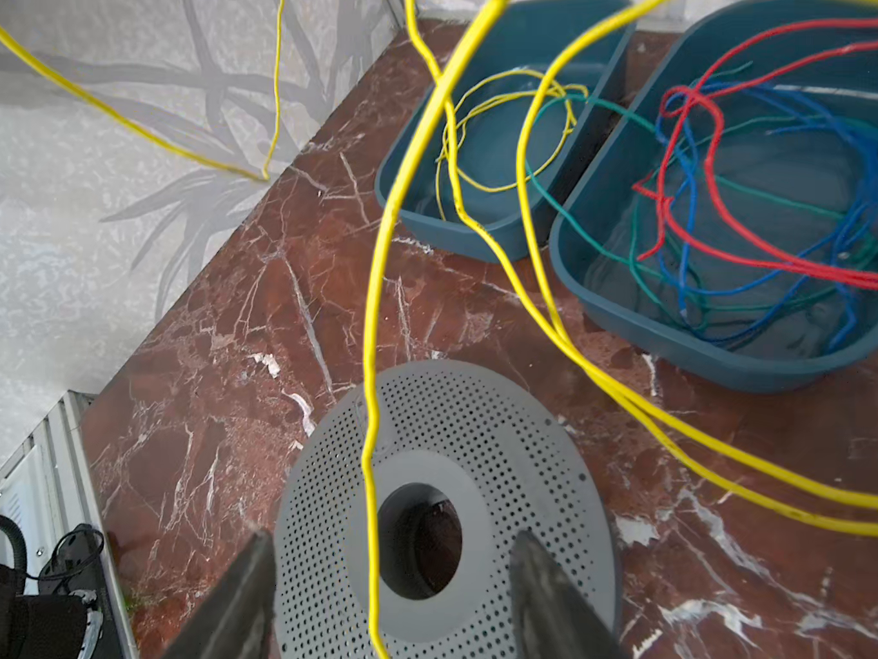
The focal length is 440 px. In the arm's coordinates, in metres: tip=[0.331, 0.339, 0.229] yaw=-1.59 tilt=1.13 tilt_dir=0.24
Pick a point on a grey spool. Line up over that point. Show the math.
Grey spool: pixel (473, 447)
Spot straight below the gripper: (559, 590)
Offset right in the picture ≈ -0.022 m
Offset up in the picture ≈ 0.065 m
Picture right, in the arm's axes = (cos(yaw), sin(yaw)) = (cos(-1.59), sin(-1.59)) = (-0.019, -1.000)
Picture up, in the arm's axes = (-sin(yaw), cos(yaw)) = (1.000, -0.019)
Move = offset right × picture right + offset up × picture up = -0.022 × (-0.019, -1.000) + 0.065 × (1.000, -0.019) = (0.065, 0.021) m
New position = tip + move = (0.331, 0.339) + (0.065, 0.021) = (0.396, 0.360) m
Distance to move = √(0.065² + 0.021²) = 0.068 m
Lined up before the move (within 0.02 m)? 0.068 ≥ 0.02, so no
